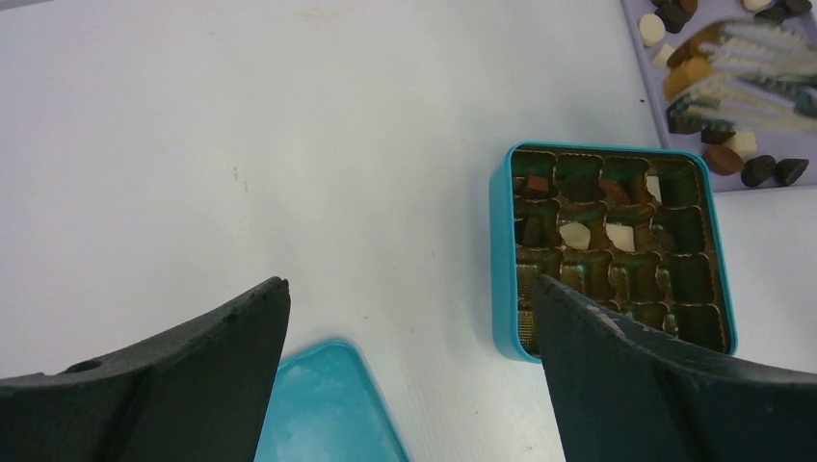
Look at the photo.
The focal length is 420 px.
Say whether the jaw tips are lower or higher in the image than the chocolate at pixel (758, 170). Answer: lower
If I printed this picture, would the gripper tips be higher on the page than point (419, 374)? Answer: yes
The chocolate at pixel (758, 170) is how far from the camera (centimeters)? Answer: approximately 41.4 cm
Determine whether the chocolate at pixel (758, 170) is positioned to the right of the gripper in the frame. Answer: yes
